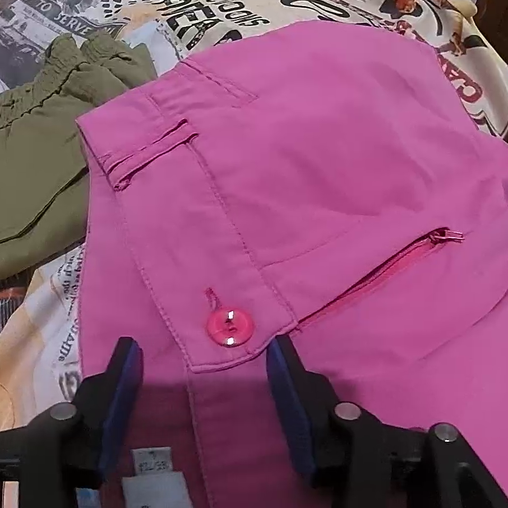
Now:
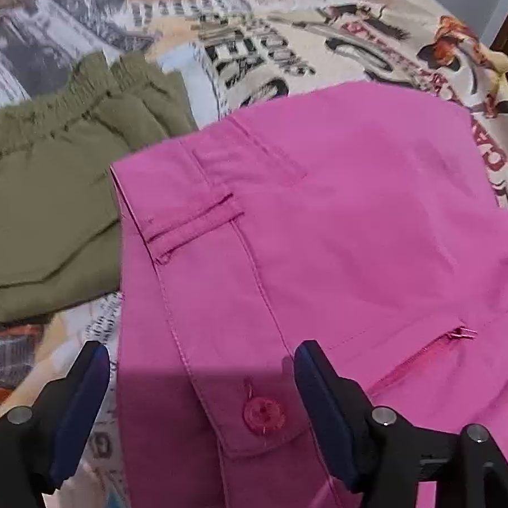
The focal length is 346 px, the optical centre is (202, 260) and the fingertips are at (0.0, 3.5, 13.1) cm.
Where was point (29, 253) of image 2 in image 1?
[7, 213]
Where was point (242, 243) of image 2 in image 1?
[196, 160]
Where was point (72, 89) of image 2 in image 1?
[45, 71]
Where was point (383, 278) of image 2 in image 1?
[349, 181]
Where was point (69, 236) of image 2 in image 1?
[43, 192]
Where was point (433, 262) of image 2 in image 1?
[404, 169]
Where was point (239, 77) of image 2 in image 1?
[198, 38]
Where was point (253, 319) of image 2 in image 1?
[211, 228]
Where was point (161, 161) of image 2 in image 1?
[121, 107]
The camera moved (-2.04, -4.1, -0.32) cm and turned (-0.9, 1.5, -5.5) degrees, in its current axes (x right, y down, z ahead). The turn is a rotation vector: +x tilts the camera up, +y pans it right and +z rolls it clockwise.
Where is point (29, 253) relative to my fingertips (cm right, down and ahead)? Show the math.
Match in image 1: (7, 213)
Lens distortion: too large to triangulate
Depth ≈ 19.8 cm
Right of the camera ≈ -10.9 cm
Down from the camera ≈ -0.5 cm
Offset = (right, down, depth) - fingertips = (-10.9, -0.5, 19.8) - (0.0, 3.5, 13.1) = (-10.9, -4.0, 6.7) cm
Is that point where the fingertips would close? no
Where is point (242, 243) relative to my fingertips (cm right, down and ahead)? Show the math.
Match in image 1: (196, 160)
Lens distortion: small
Corrected for the turn = (196, 160) rotated by (0.9, -1.5, 5.5) degrees = (197, 153)
Disparity in y = 153 - 243 = -90 px
Pixels from centre = 153 - 260 = -107 px
Depth = (focal length × move down - pixels from centre × move ahead) / disparity = (346 × (-4.1) - (-107) × (-0.32)) / (-90) = (-1418.6 - 34.24) / (-90) = -1452.84 / (-90) = 16.1 cm
Right of the camera = (x - centre x) × depth / focal length = (242 - 202) × 16.1 / 346 = 1.9 cm
Down from the camera = (y - centre y) × depth / focal length = (243 - 260) × 16.1 / 346 = -0.8 cm
Offset = (right, down, depth) - fingertips = (1.9, -0.8, 16.1) - (0.0, 3.5, 13.1) = (1.9, -4.3, 3.0) cm
Is that point where the fingertips would close? no
